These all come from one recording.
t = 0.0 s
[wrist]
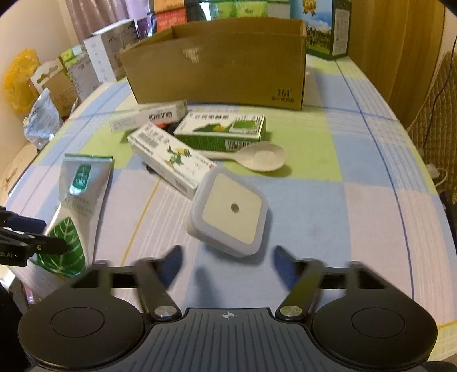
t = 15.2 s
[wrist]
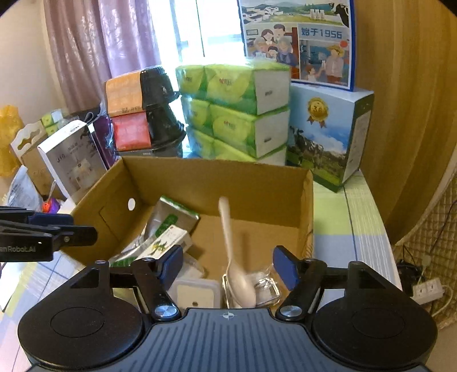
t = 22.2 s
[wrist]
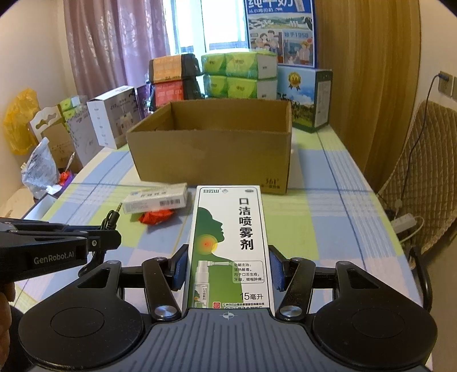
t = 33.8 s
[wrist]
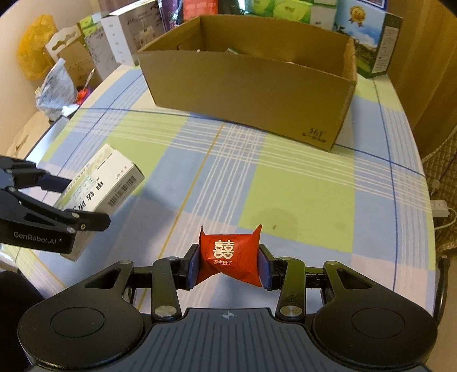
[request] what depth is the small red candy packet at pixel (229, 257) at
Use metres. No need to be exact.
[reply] about 0.13 meters
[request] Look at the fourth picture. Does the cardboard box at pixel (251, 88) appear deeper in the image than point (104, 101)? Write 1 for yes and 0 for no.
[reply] 0
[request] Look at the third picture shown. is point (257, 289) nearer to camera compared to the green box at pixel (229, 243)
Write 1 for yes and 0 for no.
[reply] 1
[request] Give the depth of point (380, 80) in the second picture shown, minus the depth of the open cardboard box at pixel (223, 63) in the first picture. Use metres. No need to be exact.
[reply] 0.08 meters
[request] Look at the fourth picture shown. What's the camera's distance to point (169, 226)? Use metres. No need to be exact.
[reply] about 0.26 meters
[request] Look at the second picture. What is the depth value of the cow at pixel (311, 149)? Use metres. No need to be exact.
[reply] about 0.41 meters
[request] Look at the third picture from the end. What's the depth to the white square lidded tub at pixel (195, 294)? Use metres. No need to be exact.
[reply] about 0.24 meters
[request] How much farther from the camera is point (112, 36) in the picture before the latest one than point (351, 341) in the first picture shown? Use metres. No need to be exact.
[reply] 1.10 meters
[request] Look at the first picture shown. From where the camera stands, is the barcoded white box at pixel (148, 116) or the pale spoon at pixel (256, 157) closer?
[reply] the pale spoon
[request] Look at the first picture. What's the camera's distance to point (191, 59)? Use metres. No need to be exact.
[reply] about 0.29 meters
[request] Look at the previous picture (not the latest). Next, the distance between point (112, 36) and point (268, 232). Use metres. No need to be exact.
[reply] about 1.83 meters
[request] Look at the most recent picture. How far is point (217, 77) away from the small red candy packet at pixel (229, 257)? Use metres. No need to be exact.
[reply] about 0.25 meters
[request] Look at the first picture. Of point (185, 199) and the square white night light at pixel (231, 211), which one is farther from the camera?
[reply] point (185, 199)
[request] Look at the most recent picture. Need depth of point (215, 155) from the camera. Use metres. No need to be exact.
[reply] about 0.31 meters
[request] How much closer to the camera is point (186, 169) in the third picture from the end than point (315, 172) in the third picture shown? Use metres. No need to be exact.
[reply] 0.12 meters
